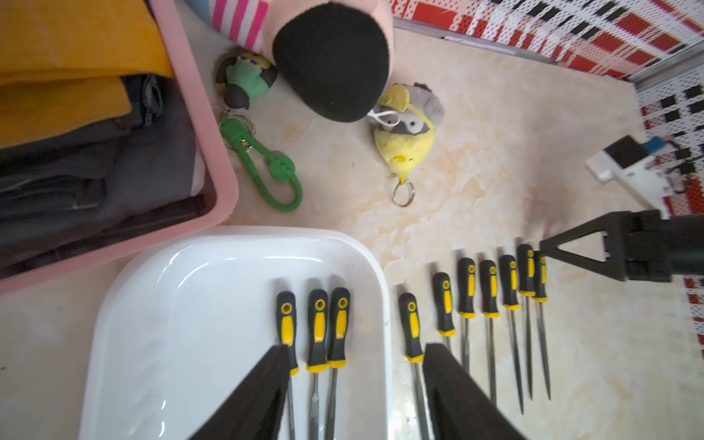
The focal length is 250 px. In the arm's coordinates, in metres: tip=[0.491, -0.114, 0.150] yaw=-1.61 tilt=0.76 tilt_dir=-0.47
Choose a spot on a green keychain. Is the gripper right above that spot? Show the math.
Green keychain: pixel (235, 133)
Where the gripper would land: (299, 309)
Offset right in the picture ≈ -0.060 m
Offset up in the picture ≈ 0.138 m
Picture right, in the arm's axes = (cos(yaw), sin(yaw)) = (cos(-1.61), sin(-1.61)) = (-0.039, -0.999)
Picture up, in the arm's axes = (-sin(yaw), cos(yaw)) = (0.999, -0.039)
Move = offset right × picture right + offset up × picture up = -0.060 × (-0.039, -0.999) + 0.138 × (0.999, -0.039) = (0.140, 0.055) m
Goal = tip + move = (0.491, -0.114) + (0.140, 0.055) = (0.631, -0.059) m
Distance to move = √(0.140² + 0.055²) = 0.150 m
Lined up (within 0.02 m)? 0.150 ≥ 0.02, so no
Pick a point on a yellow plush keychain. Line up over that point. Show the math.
Yellow plush keychain: pixel (409, 113)
Where the gripper would land: (299, 309)
Offset right in the picture ≈ 0.086 m
Offset up in the picture ≈ 0.164 m
Picture right, in the arm's axes = (cos(yaw), sin(yaw)) = (cos(-1.61), sin(-1.61)) = (-0.039, -0.999)
Picture up, in the arm's axes = (-sin(yaw), cos(yaw)) = (0.999, -0.039)
Move = offset right × picture right + offset up × picture up = 0.086 × (-0.039, -0.999) + 0.164 × (0.999, -0.039) = (0.160, -0.092) m
Goal = tip + move = (0.491, -0.114) + (0.160, -0.092) = (0.651, -0.206) m
Distance to move = √(0.160² + (-0.092)²) = 0.185 m
Already lined up (within 0.02 m)? 0.185 ≥ 0.02, so no
